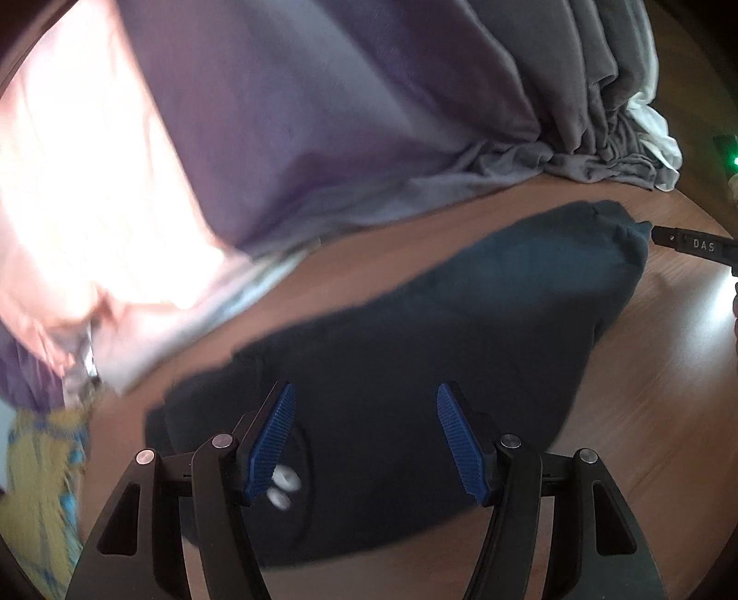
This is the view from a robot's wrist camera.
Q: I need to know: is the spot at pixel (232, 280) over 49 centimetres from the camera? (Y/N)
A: N.
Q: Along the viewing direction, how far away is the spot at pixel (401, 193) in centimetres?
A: 36.9 centimetres.
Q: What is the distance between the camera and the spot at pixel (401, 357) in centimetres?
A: 20.9 centimetres.
